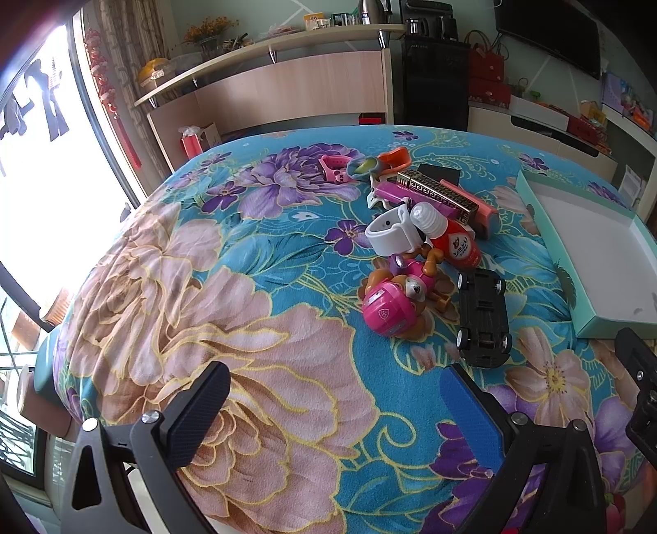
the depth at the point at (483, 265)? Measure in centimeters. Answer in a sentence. Relative to the camera, the point at (483, 265) sits at a depth of 18.9 cm.
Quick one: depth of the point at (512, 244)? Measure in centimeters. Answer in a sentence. The camera sees the point at (512, 244) at a depth of 20.0 cm.
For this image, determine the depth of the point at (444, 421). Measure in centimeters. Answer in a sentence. The point at (444, 421) sits 12.1 cm from the camera.
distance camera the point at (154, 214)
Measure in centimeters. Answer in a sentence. The depth of the point at (154, 214) is 30.0 cm.
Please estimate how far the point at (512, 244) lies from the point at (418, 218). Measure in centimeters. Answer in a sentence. A straight line from the point at (512, 244) to the point at (418, 218) would be 12.8 cm long.
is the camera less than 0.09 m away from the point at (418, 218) no
